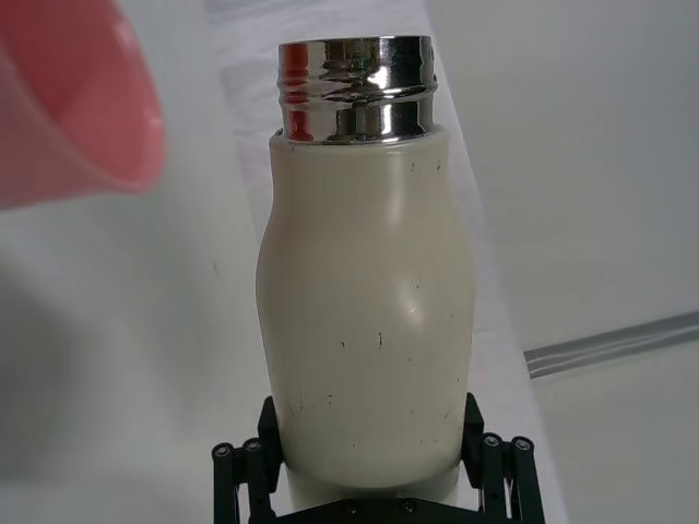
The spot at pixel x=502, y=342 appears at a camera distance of 59 cm.
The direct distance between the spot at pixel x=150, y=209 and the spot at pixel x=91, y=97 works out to 17 cm.
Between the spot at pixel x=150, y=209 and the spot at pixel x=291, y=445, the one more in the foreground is the spot at pixel x=291, y=445.
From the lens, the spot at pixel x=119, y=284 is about 24 cm away.
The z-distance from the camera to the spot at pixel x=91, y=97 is 13 cm.
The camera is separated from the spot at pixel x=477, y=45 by 78 cm.
